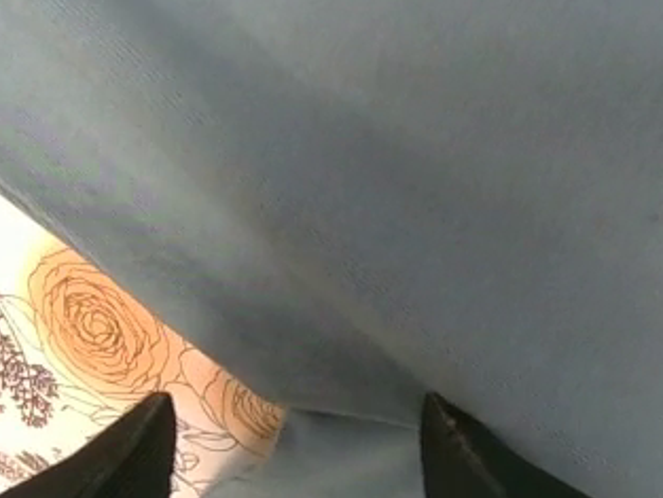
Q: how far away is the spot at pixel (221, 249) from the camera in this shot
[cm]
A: 15.5 cm
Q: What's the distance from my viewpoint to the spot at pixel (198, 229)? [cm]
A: 15.6 cm
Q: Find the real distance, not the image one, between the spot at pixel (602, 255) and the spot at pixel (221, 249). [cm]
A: 6.8 cm
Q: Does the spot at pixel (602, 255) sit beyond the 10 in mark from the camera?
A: Nope
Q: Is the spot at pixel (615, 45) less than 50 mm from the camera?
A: Nope
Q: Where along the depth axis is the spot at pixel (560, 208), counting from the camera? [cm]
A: 12.7 cm
